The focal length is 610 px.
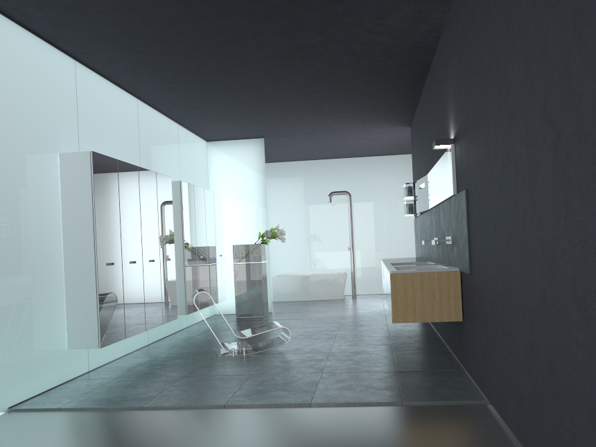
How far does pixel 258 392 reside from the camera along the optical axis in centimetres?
589

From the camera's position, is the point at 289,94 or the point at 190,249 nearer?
the point at 289,94

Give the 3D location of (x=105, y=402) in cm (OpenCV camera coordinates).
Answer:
(-183, 170, 579)

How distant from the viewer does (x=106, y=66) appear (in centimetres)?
788

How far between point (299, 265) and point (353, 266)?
5.54ft

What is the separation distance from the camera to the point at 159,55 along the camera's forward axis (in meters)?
7.54

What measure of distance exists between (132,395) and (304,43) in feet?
14.4

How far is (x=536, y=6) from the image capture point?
3275 millimetres

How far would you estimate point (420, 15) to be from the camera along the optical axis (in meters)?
6.60

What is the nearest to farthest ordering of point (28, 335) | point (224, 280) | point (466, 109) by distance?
1. point (466, 109)
2. point (28, 335)
3. point (224, 280)

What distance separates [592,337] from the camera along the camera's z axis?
103 inches

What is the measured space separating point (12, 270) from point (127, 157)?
3.33m

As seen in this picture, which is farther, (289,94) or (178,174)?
(178,174)

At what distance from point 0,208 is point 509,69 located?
463 cm

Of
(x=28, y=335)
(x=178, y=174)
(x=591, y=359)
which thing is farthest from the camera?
(x=178, y=174)

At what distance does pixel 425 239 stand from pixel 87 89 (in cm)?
579

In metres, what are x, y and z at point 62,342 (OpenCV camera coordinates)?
(-2.61, 1.32, 6.80)

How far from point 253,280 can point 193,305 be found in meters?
2.18

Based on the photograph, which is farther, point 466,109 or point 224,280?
point 224,280

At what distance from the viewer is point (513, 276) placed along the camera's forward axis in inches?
159

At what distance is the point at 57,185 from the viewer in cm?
692

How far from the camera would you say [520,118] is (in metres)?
3.70

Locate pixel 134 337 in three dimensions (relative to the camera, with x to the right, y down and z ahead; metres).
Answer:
(-2.35, 1.65, 8.83)
